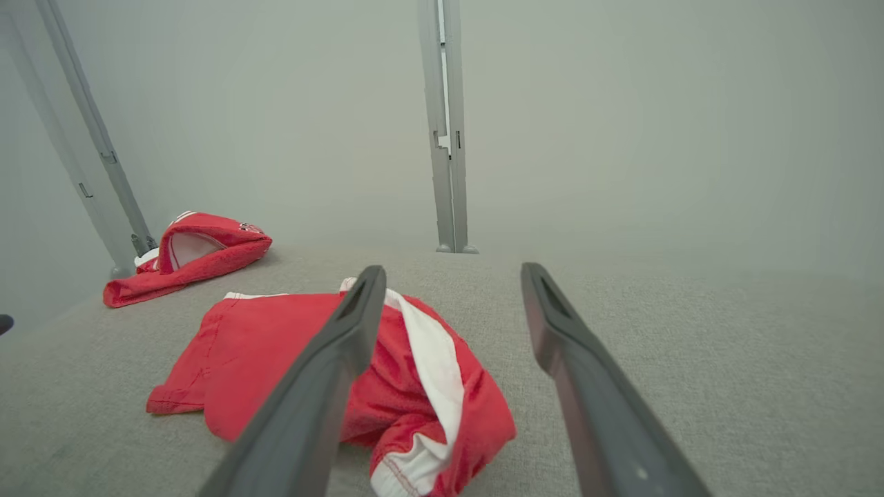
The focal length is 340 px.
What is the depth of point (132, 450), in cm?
23.8
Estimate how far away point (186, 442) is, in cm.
24.0
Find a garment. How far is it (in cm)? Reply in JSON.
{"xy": [210, 244], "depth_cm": 49.0}
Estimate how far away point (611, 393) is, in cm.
6.5
